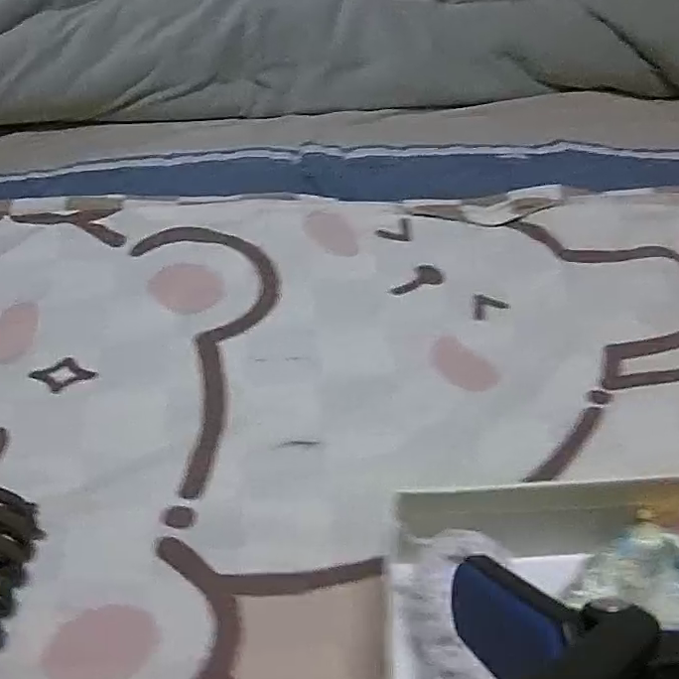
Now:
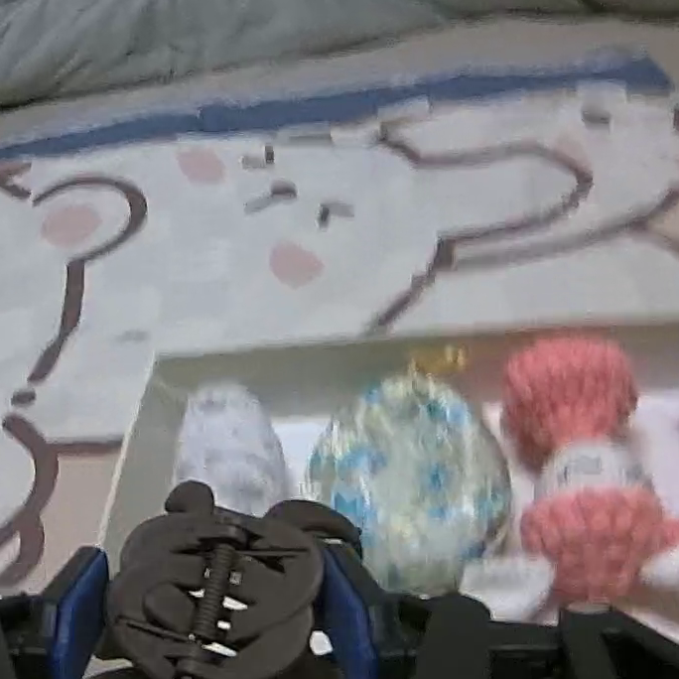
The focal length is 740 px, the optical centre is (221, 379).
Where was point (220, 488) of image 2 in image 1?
hidden
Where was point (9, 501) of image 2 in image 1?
[186, 655]
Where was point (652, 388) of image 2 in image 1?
out of view
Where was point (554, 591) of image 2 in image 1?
out of view
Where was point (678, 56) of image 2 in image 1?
out of view
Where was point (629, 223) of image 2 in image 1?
out of view
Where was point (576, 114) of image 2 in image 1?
out of view
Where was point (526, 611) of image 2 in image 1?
out of view
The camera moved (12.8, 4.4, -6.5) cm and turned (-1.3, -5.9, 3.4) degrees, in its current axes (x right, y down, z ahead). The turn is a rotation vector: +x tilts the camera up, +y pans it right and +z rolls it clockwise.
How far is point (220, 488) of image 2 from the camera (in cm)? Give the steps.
Same point in image 1: hidden, so can't triangulate
Estimated depth ≈ 28.5 cm
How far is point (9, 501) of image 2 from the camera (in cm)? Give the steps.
Same point in image 1: (186, 655)
Lens distortion: too large to triangulate
Estimated depth ≈ 35.3 cm
